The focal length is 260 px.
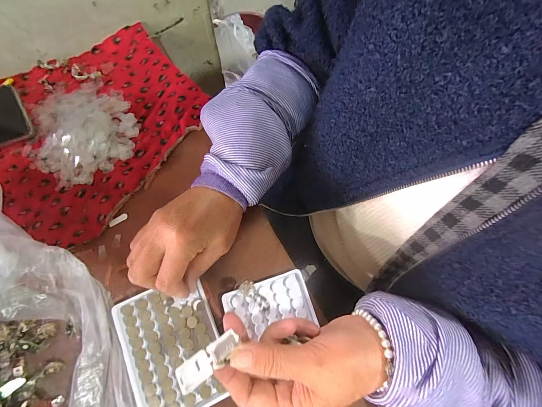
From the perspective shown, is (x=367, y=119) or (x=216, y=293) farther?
(x=216, y=293)

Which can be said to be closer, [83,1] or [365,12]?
[365,12]

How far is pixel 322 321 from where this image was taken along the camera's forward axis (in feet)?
0.931

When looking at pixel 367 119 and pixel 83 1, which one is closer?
pixel 367 119

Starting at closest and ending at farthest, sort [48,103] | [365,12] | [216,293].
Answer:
[365,12]
[216,293]
[48,103]

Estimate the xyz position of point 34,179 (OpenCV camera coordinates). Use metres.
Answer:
(-0.306, -0.031, 0.338)

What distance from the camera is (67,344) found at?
287mm

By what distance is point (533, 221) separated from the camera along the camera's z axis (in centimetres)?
16.8

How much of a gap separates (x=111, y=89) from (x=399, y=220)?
0.428 metres

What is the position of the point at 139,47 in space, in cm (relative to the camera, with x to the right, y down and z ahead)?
(-20.4, -24.2, 40.7)

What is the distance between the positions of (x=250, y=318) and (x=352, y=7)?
1.090ft

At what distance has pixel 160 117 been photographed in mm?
369

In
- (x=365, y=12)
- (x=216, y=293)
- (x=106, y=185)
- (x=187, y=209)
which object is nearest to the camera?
(x=365, y=12)

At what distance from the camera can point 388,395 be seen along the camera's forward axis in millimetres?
195

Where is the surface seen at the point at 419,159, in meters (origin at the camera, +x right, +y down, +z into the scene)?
(0.124, -0.036, 0.217)

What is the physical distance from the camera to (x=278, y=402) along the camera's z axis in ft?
0.665

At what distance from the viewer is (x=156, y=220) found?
0.827ft

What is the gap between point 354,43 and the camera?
214mm

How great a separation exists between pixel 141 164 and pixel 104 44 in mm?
227

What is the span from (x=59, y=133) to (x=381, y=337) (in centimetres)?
44.5

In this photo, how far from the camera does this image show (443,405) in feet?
0.653

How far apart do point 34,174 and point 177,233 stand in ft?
0.844

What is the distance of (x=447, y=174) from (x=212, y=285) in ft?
0.850
